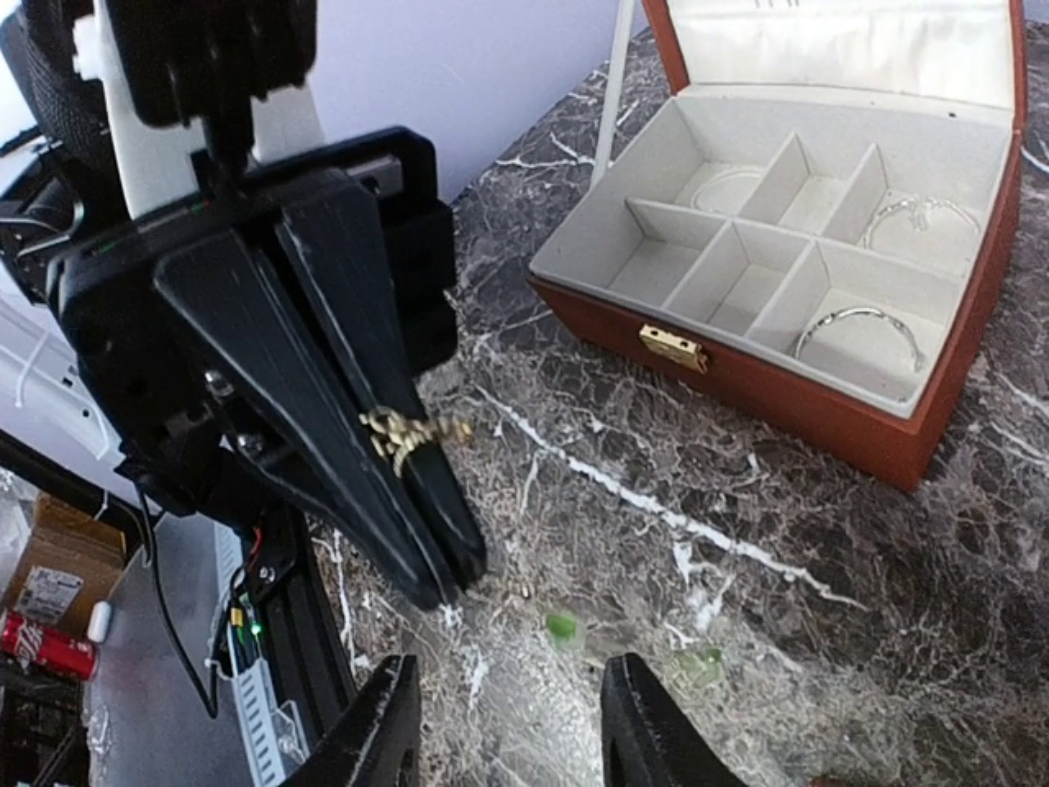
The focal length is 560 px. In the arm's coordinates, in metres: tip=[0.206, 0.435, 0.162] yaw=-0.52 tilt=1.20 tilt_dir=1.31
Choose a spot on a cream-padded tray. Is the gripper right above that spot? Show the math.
Cream-padded tray: pixel (762, 212)
Going straight down, the gripper lands at: (718, 718)
Offset right in the image ≈ 0.091 m
Offset up in the image ≈ 0.247 m
Image right, in the arm's axes = (cos(yaw), sin(yaw)) = (cos(-0.52), sin(-0.52)) = (0.868, -0.497)
Image up, in the arm's axes = (-sin(yaw), cos(yaw)) = (0.497, 0.868)
Move = offset right * image right + offset up * image up = 0.091 * (0.868, -0.497) + 0.247 * (0.497, 0.868) = (0.202, 0.169) m
New position = tip + move = (0.206, 0.435) + (0.202, 0.169) = (0.408, 0.604) m
Distance to move = sqrt(0.202^2 + 0.169^2) = 0.263 m
Lined up (within 0.02 m)? 0.263 >= 0.02, so no
